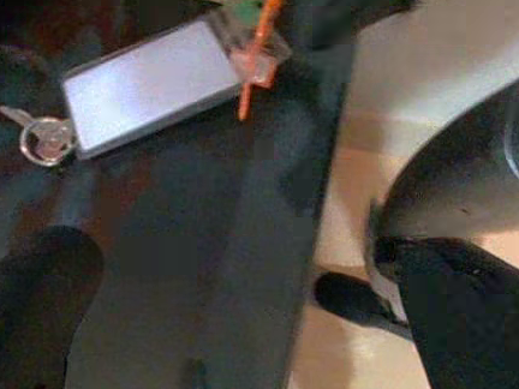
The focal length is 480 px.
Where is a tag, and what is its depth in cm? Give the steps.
Position in the image: (155, 84)
Edges: (70, 118), (227, 54)
Size in pixels = √((227 − 70)² + (118 − 54)²) = 170 px
Actual size ≈ 8.5 cm
Depth = focal length × actual size / size in pixels = 480 × 8.5 / 170 = 24.0 cm
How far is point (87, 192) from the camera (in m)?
0.232
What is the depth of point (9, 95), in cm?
25.6
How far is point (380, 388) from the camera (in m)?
0.756
